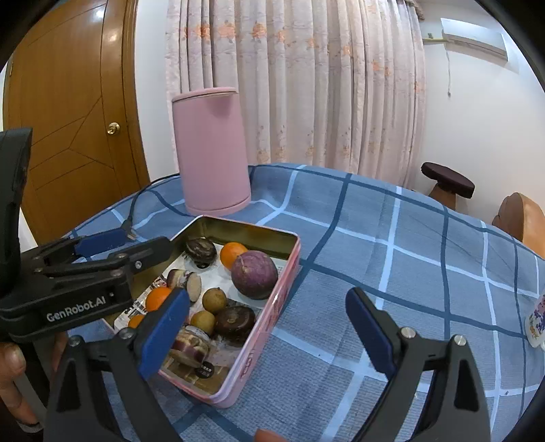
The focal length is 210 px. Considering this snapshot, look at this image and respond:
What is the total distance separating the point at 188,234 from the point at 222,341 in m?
0.154

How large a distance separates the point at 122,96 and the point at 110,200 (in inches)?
20.87

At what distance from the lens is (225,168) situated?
34.2 centimetres

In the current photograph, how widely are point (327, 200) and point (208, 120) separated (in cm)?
24.8

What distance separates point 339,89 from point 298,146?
1.611ft

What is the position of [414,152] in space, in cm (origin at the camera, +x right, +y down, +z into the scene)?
(165.2, -89.2, 176.1)

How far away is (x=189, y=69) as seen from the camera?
2.139 feet

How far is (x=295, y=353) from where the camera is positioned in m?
0.170

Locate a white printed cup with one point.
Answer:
(538, 321)

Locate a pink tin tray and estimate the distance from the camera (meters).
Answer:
(290, 269), 0.210 meters

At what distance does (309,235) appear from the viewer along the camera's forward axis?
0.322 meters

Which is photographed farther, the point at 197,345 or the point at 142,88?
the point at 142,88

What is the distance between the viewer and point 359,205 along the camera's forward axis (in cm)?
34.3

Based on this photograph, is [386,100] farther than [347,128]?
Yes

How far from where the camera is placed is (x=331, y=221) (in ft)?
1.150

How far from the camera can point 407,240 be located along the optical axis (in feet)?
0.949

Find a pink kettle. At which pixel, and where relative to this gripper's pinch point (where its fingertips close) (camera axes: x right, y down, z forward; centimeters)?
(213, 151), offset (-8.8, -17.0, 18.8)

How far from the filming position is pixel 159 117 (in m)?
0.792

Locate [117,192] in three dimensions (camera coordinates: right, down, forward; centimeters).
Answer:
(-76.0, -20.7, 85.3)

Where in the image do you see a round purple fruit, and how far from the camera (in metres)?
(254, 274), 0.196 metres
